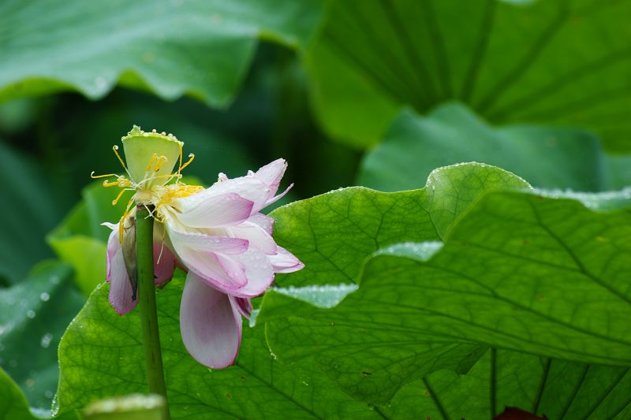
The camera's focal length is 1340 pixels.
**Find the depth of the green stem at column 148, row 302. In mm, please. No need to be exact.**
710 millimeters.

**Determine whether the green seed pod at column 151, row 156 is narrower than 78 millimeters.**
Yes.

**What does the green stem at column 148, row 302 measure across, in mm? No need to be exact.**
8 millimeters.

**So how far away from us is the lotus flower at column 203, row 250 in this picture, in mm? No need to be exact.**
730 millimeters.

